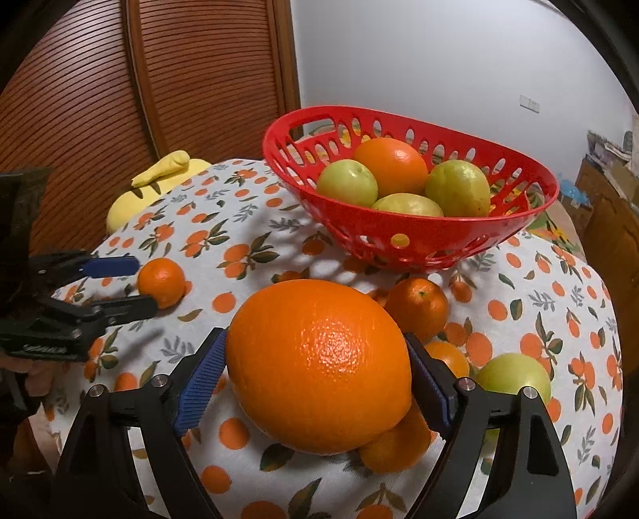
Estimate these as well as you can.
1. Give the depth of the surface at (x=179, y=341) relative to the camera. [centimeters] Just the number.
16.5
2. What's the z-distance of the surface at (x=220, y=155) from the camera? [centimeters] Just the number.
90.5
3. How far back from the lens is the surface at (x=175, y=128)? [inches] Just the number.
26.5
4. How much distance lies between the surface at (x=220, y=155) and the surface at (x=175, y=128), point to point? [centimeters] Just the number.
25.6
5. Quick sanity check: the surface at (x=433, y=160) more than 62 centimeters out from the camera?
Nope.
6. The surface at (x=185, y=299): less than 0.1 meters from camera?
Nope.
